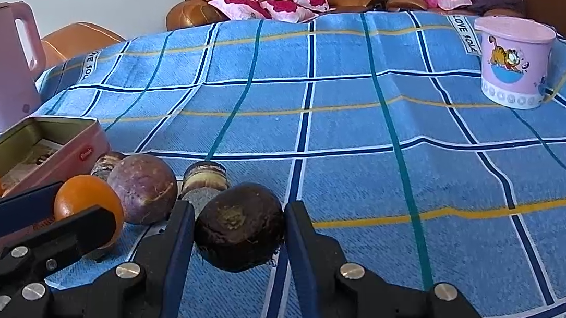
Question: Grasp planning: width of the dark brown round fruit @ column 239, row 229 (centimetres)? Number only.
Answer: 3.4

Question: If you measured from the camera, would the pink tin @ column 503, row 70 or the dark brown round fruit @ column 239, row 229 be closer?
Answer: dark brown round fruit

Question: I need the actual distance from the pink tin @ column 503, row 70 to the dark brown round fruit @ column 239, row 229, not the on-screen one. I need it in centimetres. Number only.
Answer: 32.2

